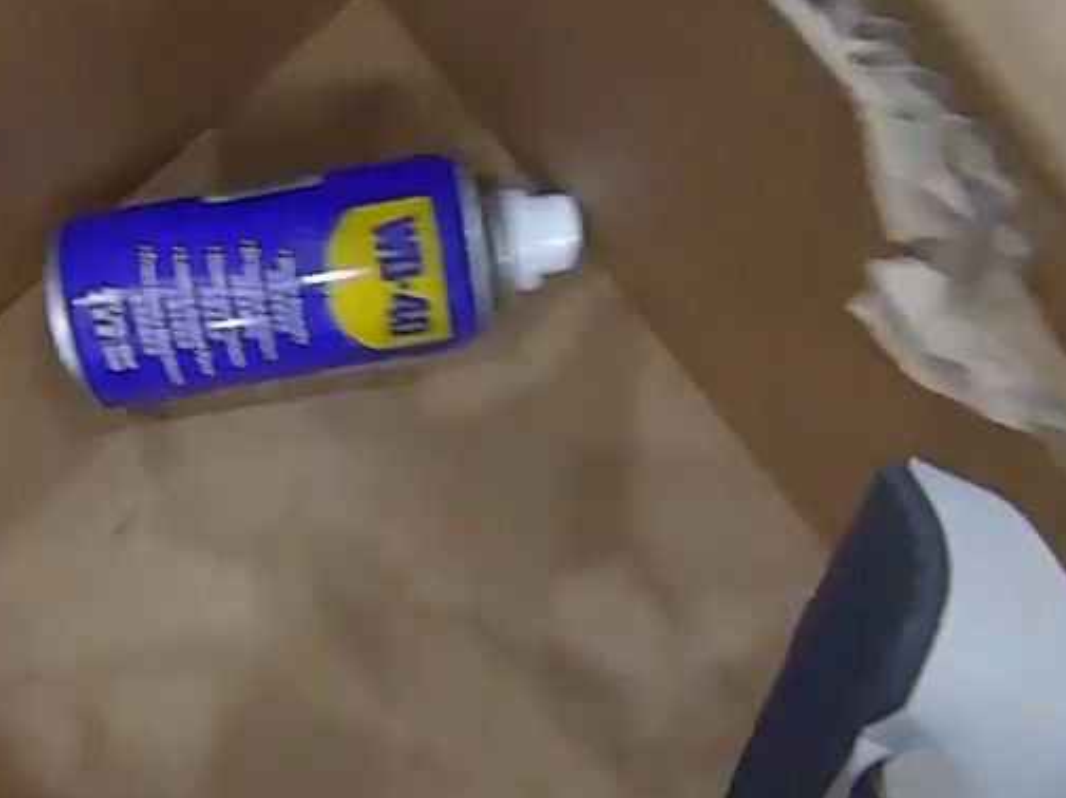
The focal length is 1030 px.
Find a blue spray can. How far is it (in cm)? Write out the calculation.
Pixel: (362, 267)
Edges: (48, 321), (580, 228)
Size in the image = √((580 − 48)² + (321 − 228)²) = 540 px
Real size ≈ 11.7 cm
Distance = focal length × real size / size in the image = 1030 × 11.7 / 540 = 22.3 cm
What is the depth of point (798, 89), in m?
0.121
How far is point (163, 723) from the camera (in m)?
0.271
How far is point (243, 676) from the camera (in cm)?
26.9
